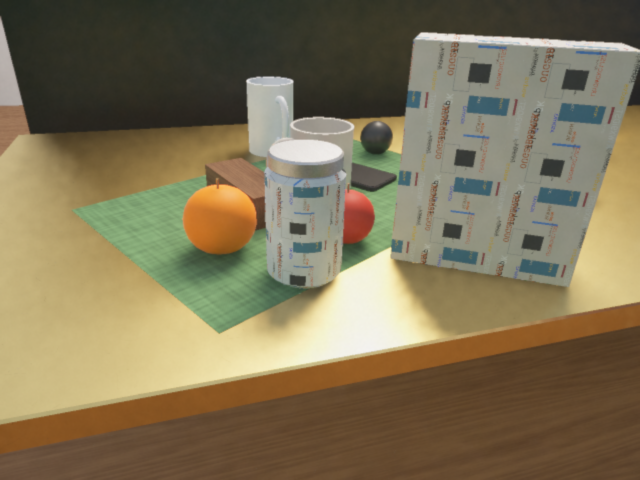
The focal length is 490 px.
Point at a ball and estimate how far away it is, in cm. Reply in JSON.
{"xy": [376, 137], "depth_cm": 77.6}
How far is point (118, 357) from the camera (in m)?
0.364
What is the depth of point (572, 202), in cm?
43.0
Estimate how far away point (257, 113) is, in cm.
75.6
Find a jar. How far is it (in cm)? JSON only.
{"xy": [304, 212], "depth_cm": 40.9}
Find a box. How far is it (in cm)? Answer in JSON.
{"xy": [507, 151], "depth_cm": 42.6}
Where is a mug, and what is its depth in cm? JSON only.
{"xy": [268, 112], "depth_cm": 75.1}
